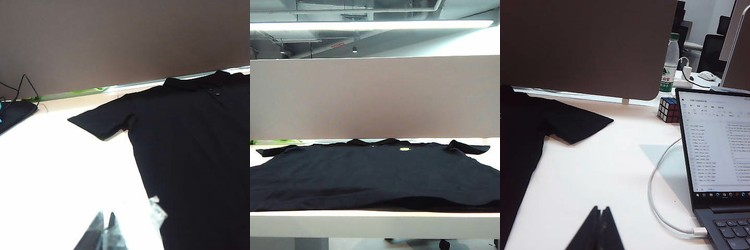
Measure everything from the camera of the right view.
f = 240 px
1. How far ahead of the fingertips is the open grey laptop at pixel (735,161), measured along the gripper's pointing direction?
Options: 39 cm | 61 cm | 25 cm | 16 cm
25 cm
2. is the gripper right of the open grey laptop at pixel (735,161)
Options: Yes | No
No
